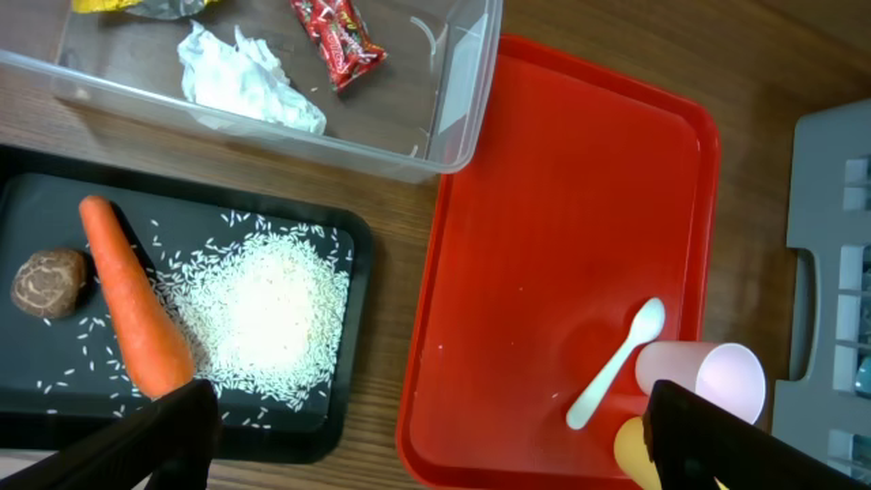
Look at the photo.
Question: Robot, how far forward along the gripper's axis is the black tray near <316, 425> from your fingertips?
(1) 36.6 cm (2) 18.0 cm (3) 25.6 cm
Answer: (2)

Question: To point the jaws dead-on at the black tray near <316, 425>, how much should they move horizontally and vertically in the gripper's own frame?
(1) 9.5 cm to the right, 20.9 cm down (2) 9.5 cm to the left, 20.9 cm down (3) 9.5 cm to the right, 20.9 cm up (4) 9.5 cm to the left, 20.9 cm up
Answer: (2)

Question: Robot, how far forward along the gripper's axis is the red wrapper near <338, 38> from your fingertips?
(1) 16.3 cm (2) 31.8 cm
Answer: (2)

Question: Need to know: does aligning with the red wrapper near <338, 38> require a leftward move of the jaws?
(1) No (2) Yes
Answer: (2)

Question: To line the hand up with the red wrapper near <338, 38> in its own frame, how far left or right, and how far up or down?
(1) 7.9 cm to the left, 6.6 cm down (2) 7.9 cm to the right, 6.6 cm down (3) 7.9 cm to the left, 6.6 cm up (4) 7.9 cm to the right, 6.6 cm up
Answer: (3)

